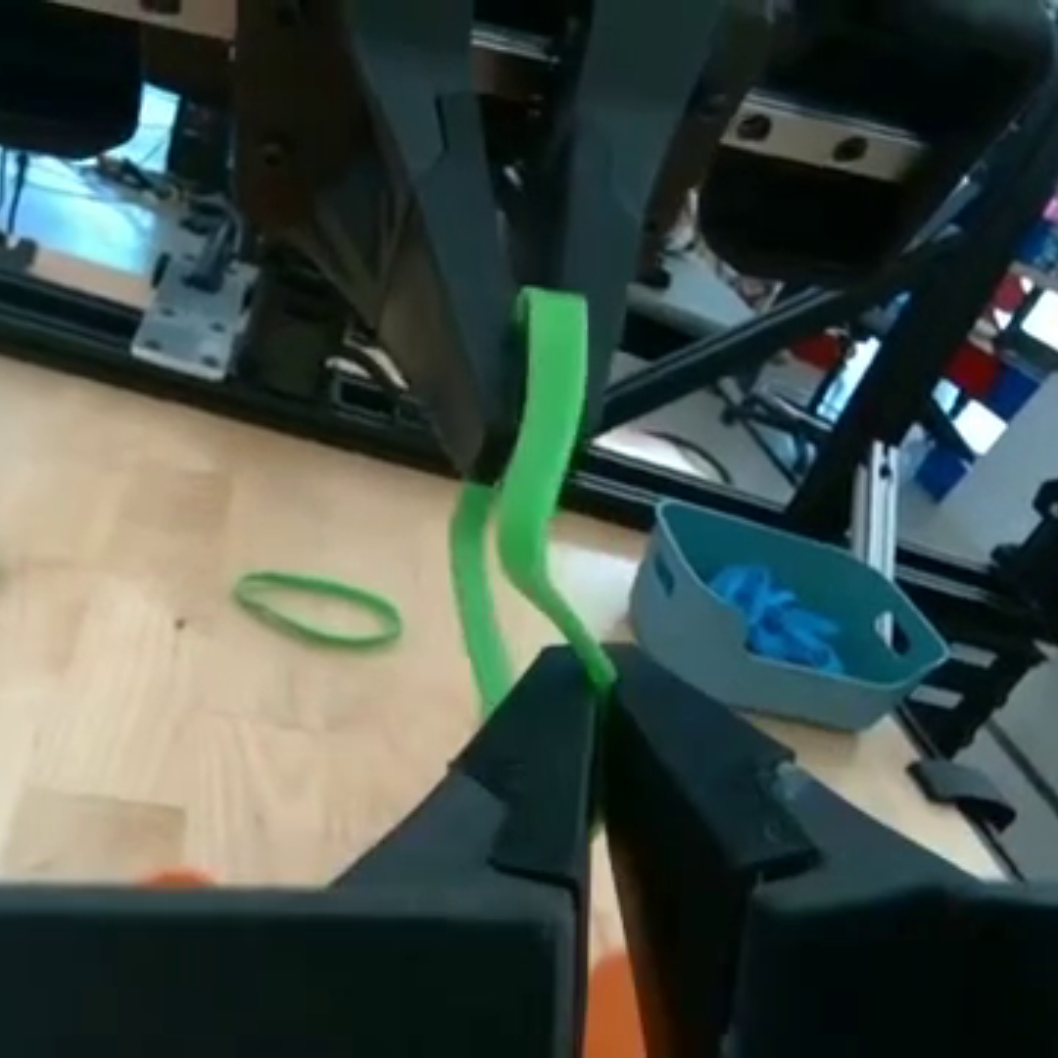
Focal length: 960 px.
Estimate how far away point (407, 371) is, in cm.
13.2
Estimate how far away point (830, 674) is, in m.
0.469
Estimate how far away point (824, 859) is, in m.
0.060
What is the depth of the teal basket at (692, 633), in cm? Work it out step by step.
Real size ≈ 15.8 cm
Opposite edges: (635, 578), (925, 675)
Apparent size = √((925 - 635)² + (675 - 578)²) = 306 px
Distance from the camera = focal length · real size / apparent size = 960 · 15.8 / 306 = 49.6 cm
